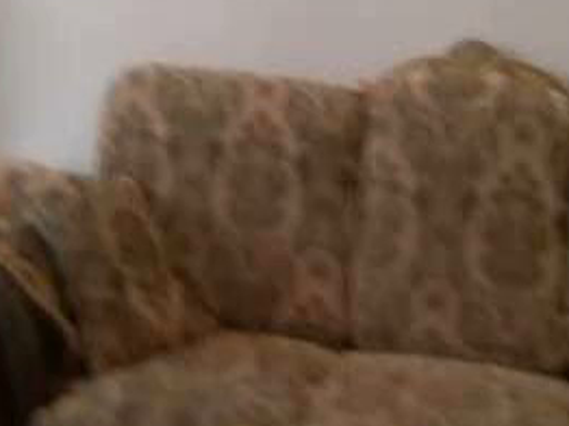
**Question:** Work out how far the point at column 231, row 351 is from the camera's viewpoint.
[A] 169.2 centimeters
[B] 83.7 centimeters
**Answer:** A

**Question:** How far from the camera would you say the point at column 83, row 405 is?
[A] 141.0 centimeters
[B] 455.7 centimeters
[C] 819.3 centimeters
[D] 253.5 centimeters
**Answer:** A

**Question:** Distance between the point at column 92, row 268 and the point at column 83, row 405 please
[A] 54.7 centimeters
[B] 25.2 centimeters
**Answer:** B

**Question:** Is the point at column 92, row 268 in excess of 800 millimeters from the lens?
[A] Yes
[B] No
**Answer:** A

